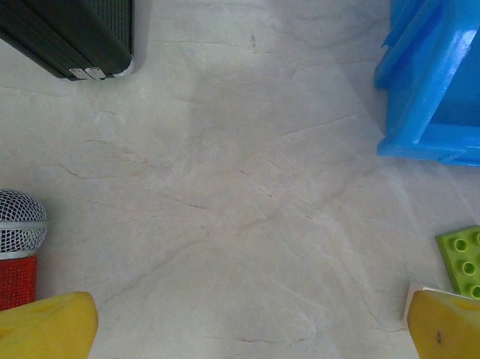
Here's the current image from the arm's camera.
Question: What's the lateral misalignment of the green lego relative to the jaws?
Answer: Right 0.150 meters.

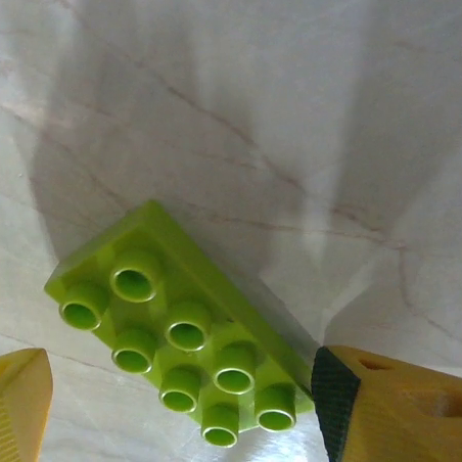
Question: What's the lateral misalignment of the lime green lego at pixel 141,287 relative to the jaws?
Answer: Left 0.008 meters.

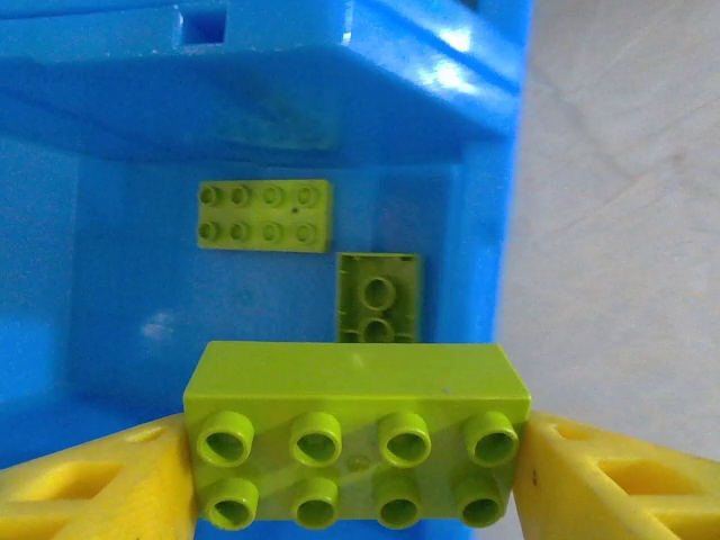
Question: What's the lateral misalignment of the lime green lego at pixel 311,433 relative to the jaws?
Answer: Left 0.008 meters.

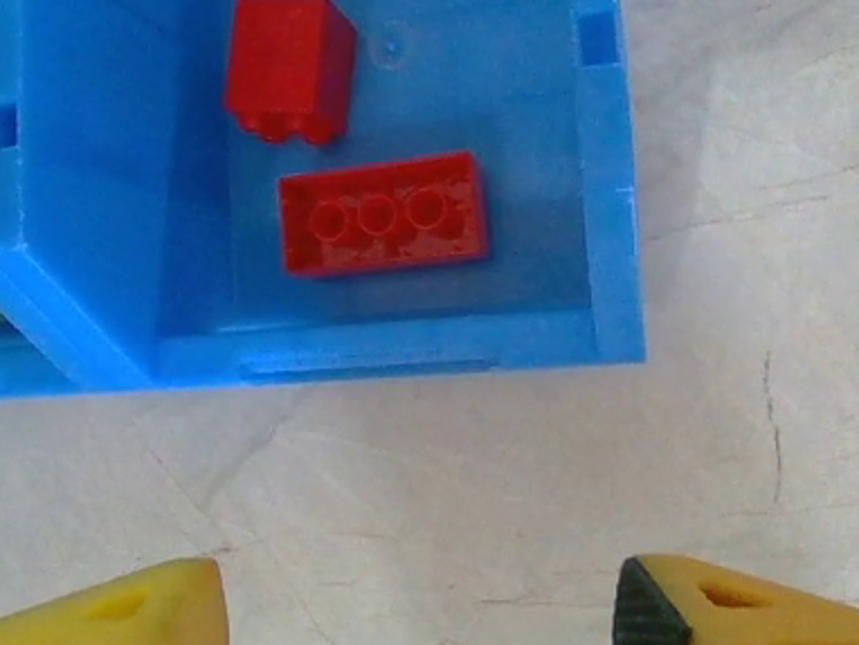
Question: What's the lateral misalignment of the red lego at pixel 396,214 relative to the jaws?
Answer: Left 0.006 meters.

